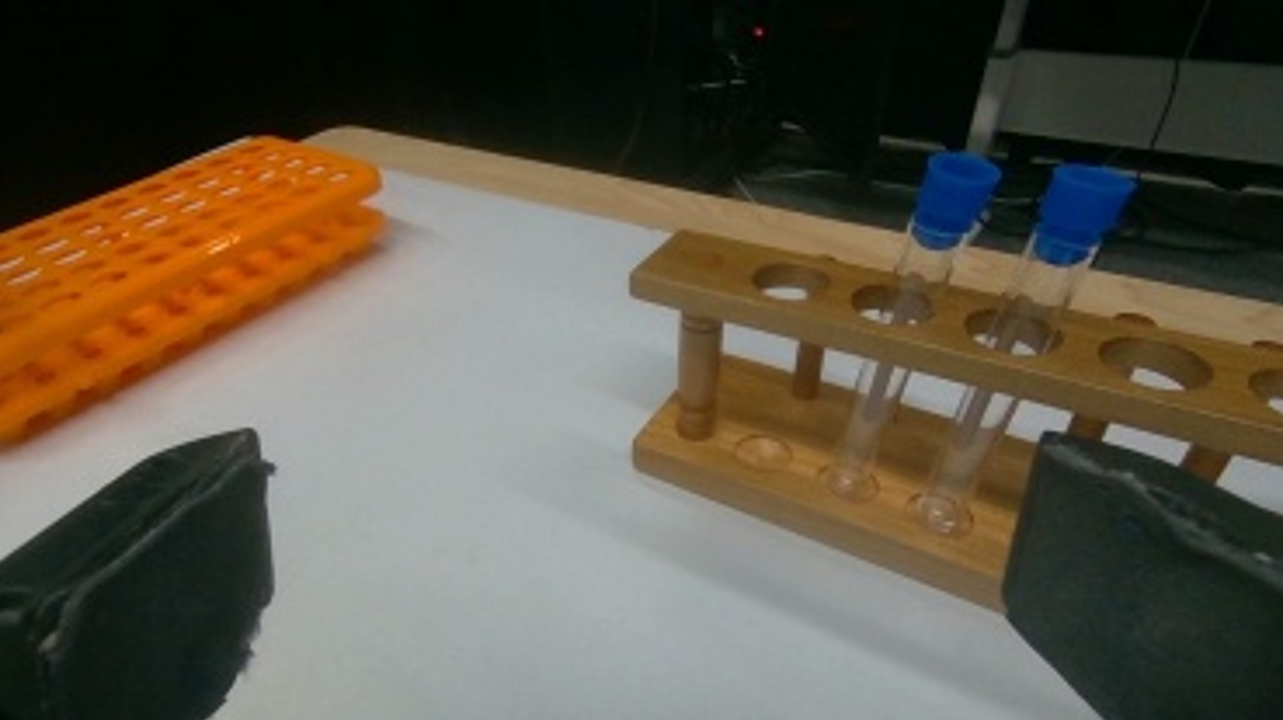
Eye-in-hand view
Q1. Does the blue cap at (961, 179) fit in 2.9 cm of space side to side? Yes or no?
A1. yes

